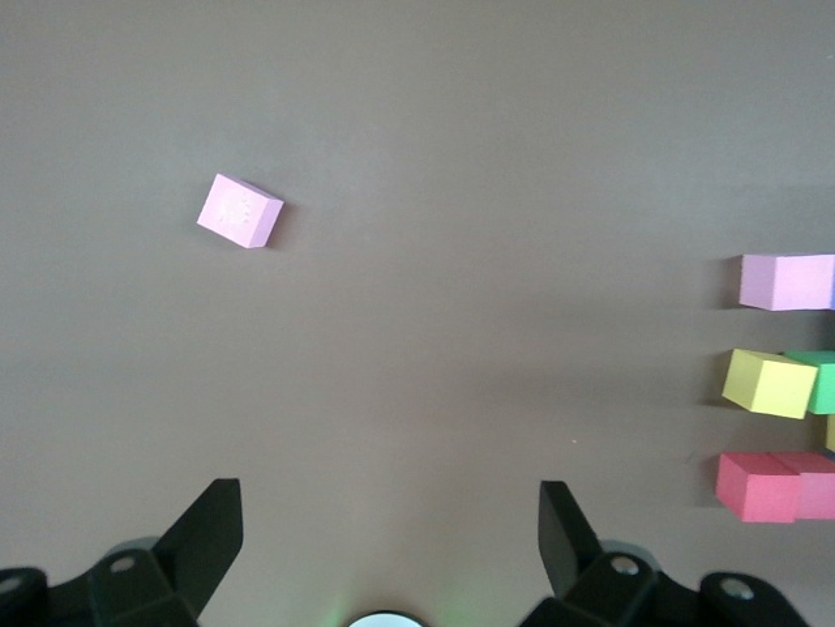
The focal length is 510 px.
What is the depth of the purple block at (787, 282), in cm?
54.8
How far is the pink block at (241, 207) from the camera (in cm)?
56.5
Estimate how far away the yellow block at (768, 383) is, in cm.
58.8
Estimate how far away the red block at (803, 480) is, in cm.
62.8
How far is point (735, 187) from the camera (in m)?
0.593
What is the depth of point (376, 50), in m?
0.577
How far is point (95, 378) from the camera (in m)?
0.653
